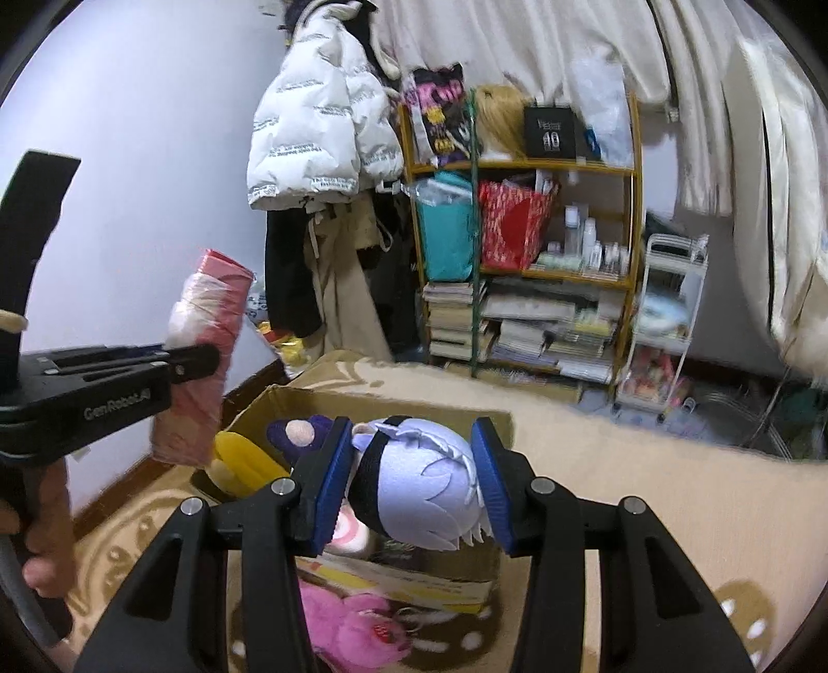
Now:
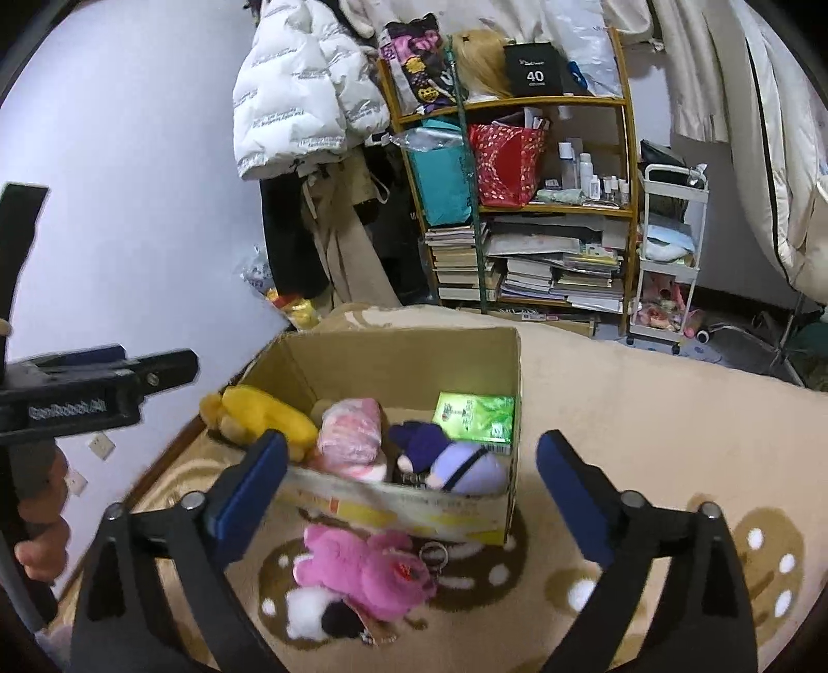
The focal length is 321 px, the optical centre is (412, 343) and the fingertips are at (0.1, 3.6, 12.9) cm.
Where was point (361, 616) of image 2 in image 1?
[334, 668]
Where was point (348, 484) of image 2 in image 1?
[331, 554]
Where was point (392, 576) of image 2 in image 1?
[367, 636]
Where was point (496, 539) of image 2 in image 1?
[472, 609]
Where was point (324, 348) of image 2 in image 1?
[316, 405]
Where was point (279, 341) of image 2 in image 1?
[269, 392]
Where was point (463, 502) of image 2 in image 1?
[447, 584]
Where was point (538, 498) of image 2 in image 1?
[516, 575]
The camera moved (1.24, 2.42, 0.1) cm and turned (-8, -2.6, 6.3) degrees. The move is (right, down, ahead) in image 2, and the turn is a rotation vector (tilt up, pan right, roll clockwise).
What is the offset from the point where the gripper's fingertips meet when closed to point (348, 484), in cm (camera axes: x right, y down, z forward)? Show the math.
Match in image 1: (331, 554)
Lens distortion: too large to triangulate
Estimated depth ≈ 17.4 cm
Right of the camera ≈ -3.8 cm
Down from the camera ≈ 8.3 cm
Offset = (right, down, depth) − fingertips = (-3.8, 8.3, 17.4) − (0.1, 3.6, 12.9) = (-3.9, 4.7, 4.5) cm
Between the fingers? no
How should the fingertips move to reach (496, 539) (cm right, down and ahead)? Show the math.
Match in image 1: (472, 609)
Lens distortion: too large to triangulate
Estimated depth ≈ 20.3 cm
Right of the camera ≈ 6.3 cm
Down from the camera ≈ 14.7 cm
Offset = (right, down, depth) − fingertips = (6.3, 14.7, 20.3) − (0.1, 3.6, 12.9) = (6.2, 11.1, 7.4) cm
Between the fingers? no
